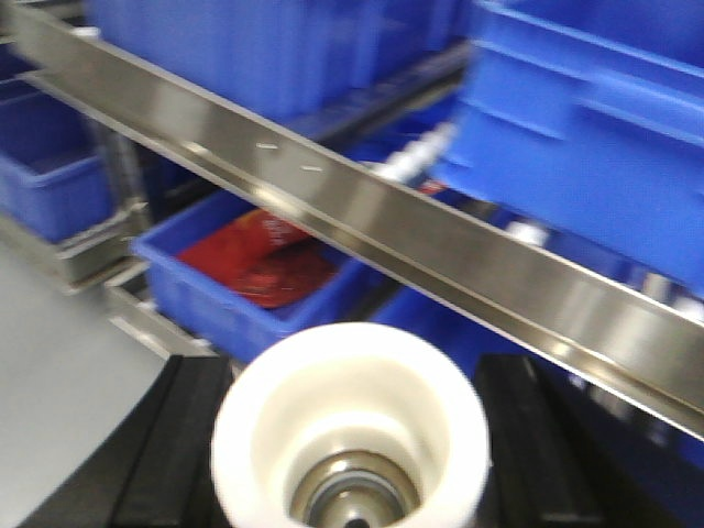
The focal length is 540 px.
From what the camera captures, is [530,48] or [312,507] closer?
[312,507]

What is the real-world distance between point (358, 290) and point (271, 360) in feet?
3.00

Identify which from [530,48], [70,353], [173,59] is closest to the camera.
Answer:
[530,48]

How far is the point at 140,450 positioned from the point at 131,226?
112.3 cm

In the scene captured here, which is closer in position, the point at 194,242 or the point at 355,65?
the point at 355,65

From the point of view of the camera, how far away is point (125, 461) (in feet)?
0.28

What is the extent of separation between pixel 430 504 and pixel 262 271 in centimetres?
107.9

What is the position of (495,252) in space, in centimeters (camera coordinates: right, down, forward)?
(12.6, 0.5, 47.8)

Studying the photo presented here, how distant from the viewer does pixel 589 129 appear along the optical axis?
41.4 centimetres

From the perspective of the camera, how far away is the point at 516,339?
0.48 meters

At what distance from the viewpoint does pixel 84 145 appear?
4.720 ft

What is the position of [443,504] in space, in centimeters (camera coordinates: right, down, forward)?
(1.4, 4.0, 8.5)

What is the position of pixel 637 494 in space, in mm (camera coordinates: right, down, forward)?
(37, 33, 72)

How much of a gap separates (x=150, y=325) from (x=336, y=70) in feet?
2.13

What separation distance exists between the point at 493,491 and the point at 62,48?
776 mm

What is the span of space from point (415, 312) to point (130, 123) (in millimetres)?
551

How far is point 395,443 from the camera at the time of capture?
0.379 feet

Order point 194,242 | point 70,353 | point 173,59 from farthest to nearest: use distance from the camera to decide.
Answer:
point 70,353
point 194,242
point 173,59

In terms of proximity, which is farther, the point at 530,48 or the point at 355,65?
the point at 355,65

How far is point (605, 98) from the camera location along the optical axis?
386 mm

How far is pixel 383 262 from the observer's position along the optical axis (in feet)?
1.77

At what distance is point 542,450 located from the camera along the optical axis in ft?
0.30

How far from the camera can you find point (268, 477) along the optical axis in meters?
0.10
